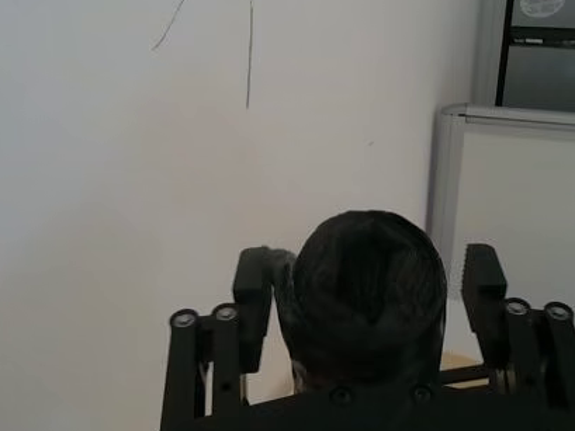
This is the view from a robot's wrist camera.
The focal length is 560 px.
### Which has the larger distance to the camera, the spot at pixel column 340, row 120 or the spot at pixel column 111, row 383?
The spot at pixel column 340, row 120 is the farther one.

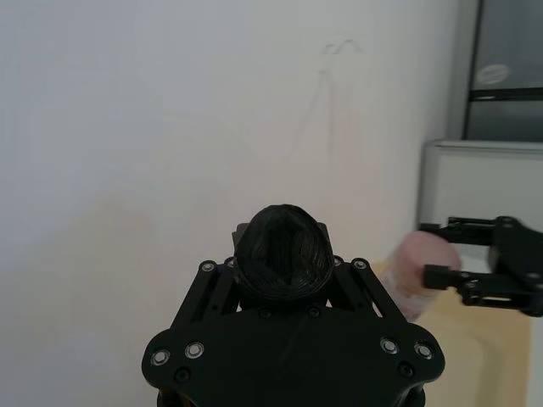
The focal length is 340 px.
### Which has the larger distance to the camera, the spot at pixel column 286, row 290 or the spot at pixel column 354, row 369?
The spot at pixel column 286, row 290 is the farther one.

